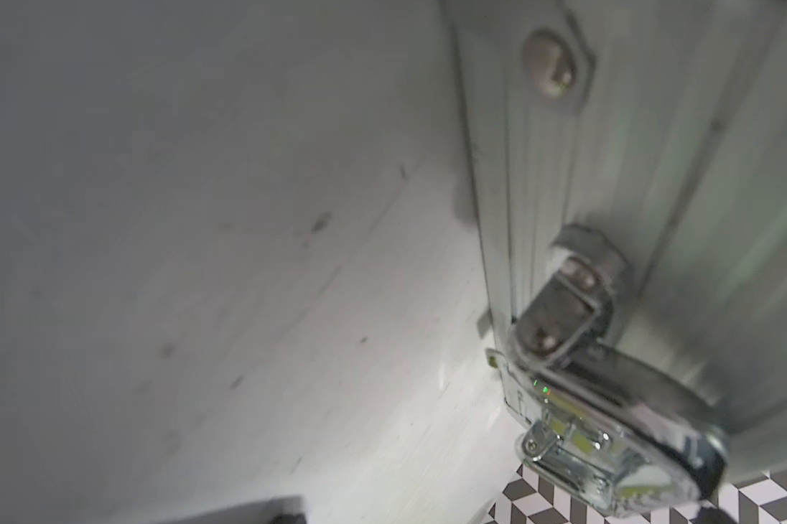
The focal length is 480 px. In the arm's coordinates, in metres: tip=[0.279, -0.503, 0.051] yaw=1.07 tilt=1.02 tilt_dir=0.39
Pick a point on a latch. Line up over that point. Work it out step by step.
Latch: pixel (565, 301)
Where the gripper would land: (373, 427)
Gap right in the image ≈ 0.024 m
Gap up in the image ≈ 0.050 m
Image right, in the arm's axes = (cos(yaw), sin(yaw)) = (cos(1.07), sin(1.07)) = (0.480, 0.877)
Image up, in the arm's axes = (-sin(yaw), cos(yaw)) = (-0.877, 0.480)
Move = gap right × image right + gap up × image up = 0.024 × (0.480, 0.877) + 0.050 × (-0.877, 0.480) = (-0.032, 0.045) m
Target = tip + move = (0.279, -0.503) + (-0.032, 0.045) = (0.247, -0.458) m
Length of the move = √((-0.032)² + 0.045²) = 0.055 m
Lined up already (within 0.02 m)? 0.055 ≥ 0.02, so no
